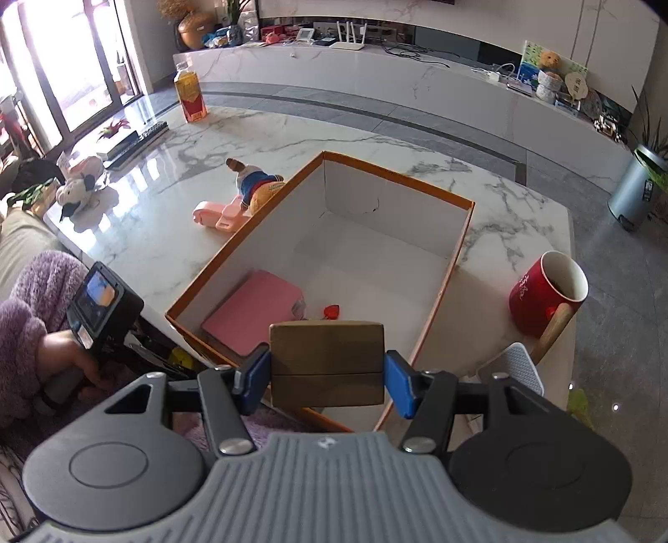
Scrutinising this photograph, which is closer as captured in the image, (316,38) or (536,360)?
(536,360)

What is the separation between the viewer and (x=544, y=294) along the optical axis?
1.006ft

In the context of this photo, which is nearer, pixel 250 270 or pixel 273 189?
pixel 250 270

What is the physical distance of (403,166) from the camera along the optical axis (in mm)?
572

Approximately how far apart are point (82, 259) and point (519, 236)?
0.815 metres

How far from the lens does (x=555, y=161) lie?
1301 mm

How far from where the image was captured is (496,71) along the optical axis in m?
1.301

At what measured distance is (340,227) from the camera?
473 millimetres

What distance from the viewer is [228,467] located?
46 mm

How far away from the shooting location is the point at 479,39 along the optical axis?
3.993 feet

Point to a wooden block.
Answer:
[327, 364]

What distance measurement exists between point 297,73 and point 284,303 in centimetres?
197.0

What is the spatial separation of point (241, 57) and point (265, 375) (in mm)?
2414

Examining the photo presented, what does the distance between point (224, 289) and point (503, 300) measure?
1.204 feet

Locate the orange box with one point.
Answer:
(443, 284)

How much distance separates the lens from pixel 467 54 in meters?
1.375

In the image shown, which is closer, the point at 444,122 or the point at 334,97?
the point at 444,122

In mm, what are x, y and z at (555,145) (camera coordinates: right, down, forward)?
(1234, -732, 1244)

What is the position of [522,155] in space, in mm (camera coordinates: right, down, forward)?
(1039, -668, 1334)
